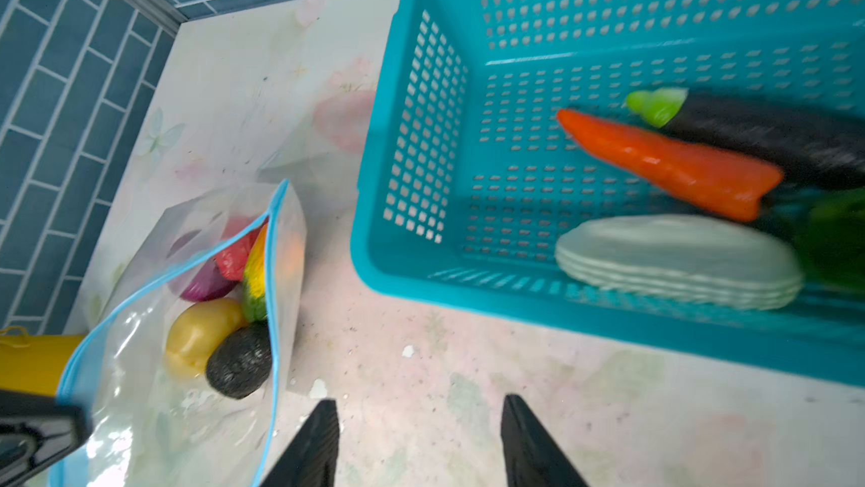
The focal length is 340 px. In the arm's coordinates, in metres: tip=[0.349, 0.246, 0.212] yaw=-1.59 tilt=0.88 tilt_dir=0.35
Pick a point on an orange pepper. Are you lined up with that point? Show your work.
Orange pepper: at (671, 167)
Where the gripper would land if lowered vertically: (514, 371)
Error right in the picture ≈ 0.122 m
Error up in the picture ≈ 0.122 m
Picture right, in the arm's axes = (cos(yaw), sin(yaw)) = (cos(-1.59), sin(-1.59)) = (-0.019, -1.000)
Picture up, in the arm's axes = (-sin(yaw), cos(yaw)) = (1.000, -0.019)
Move = error right · picture right + error up · picture up = 0.122 · (-0.019, -1.000) + 0.122 · (1.000, -0.019) = (0.120, -0.124) m
Goal = tip + move = (0.349, 0.246) + (0.120, -0.124) = (0.469, 0.122) m
Distance to move = √(0.120² + (-0.124)²) = 0.173 m
Lined up (within 0.02 m)? 0.173 ≥ 0.02, so no
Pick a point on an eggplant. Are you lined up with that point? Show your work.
Eggplant: at (784, 139)
Where the gripper would land if lowered vertically: (514, 371)
Error right in the picture ≈ 0.183 m
Error up in the picture ≈ 0.129 m
Picture right, in the arm's axes = (cos(yaw), sin(yaw)) = (cos(-1.59), sin(-1.59)) = (-0.019, -1.000)
Picture up, in the arm's axes = (-sin(yaw), cos(yaw)) = (1.000, -0.019)
Move = error right · picture right + error up · picture up = 0.183 · (-0.019, -1.000) + 0.129 · (1.000, -0.019) = (0.126, -0.185) m
Goal = tip + move = (0.349, 0.246) + (0.126, -0.185) = (0.475, 0.061) m
Distance to move = √(0.126² + (-0.185)²) = 0.224 m
Lined up (within 0.02 m)? 0.224 ≥ 0.02, so no
